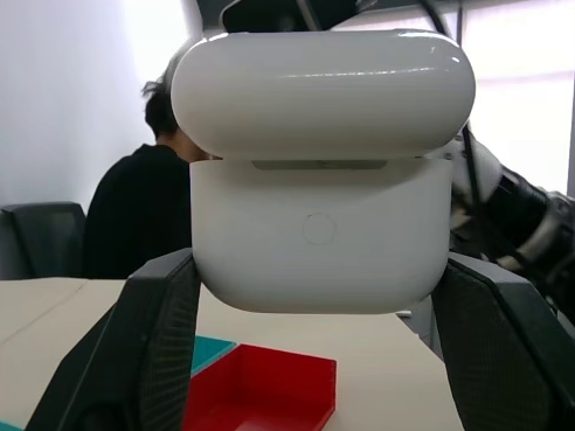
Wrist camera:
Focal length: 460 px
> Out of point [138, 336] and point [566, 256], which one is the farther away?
point [566, 256]
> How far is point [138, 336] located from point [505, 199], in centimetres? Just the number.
30.2
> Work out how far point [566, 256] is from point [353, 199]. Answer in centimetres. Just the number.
30.5
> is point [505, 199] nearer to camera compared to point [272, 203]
No
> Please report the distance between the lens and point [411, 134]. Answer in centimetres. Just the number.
7.5
